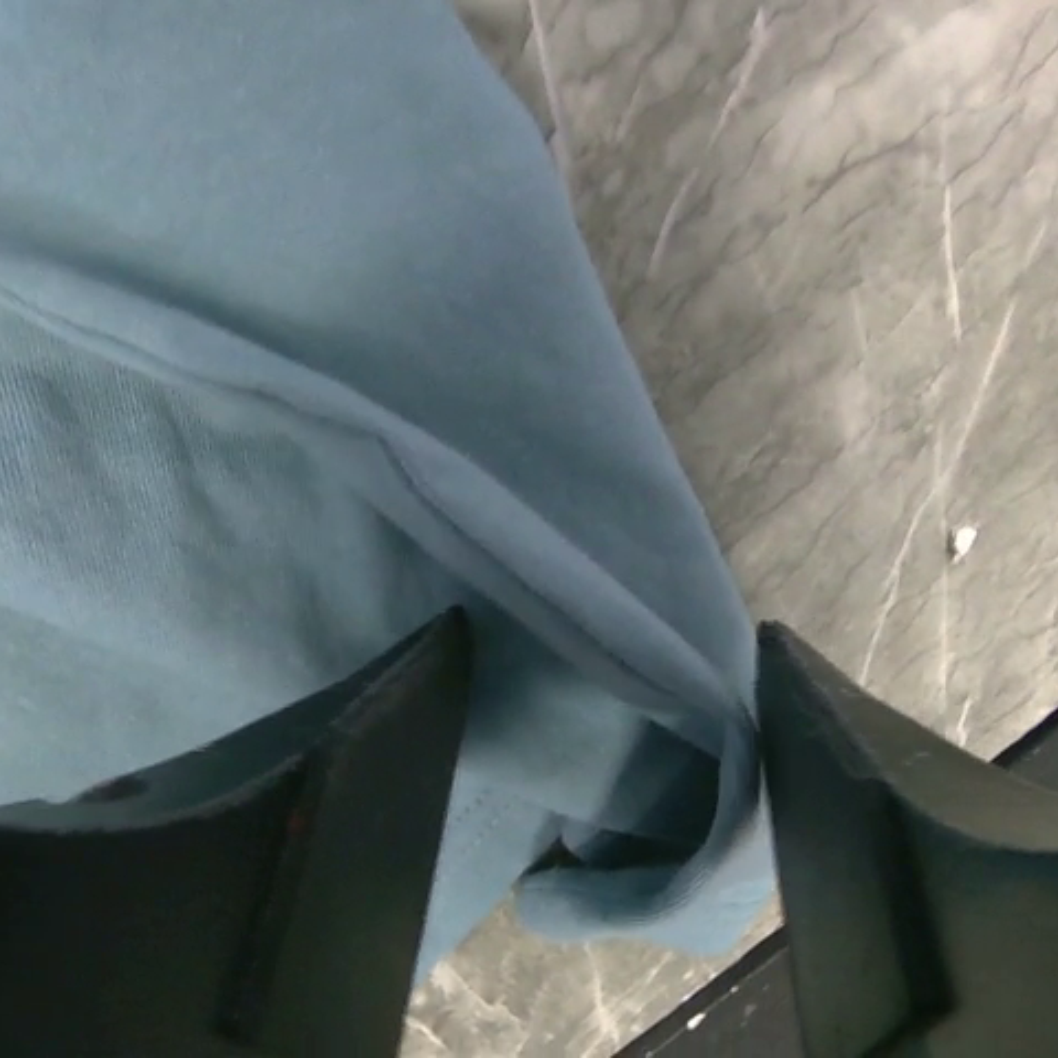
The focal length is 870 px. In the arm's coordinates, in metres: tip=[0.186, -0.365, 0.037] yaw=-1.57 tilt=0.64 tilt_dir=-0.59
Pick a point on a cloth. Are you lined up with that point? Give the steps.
Cloth: pixel (292, 386)
Spot straight below the gripper: (610, 637)
Gap right in the image ≈ -0.046 m
Gap up in the image ≈ 0.045 m
Image right, in the arm's axes = (cos(yaw), sin(yaw)) = (cos(-1.57), sin(-1.57)) = (0.001, -1.000)
Image up, in the arm's axes = (-sin(yaw), cos(yaw)) = (1.000, 0.001)
Move = gap right * image right + gap up * image up = -0.046 * (0.001, -1.000) + 0.045 * (1.000, 0.001) = (0.045, 0.046) m
Target = tip + move = (0.186, -0.365) + (0.045, 0.046) = (0.231, -0.319) m
Distance to move = sqrt(0.045^2 + 0.046^2) = 0.064 m
Lined up (within 0.02 m)? 0.064 >= 0.02, so no
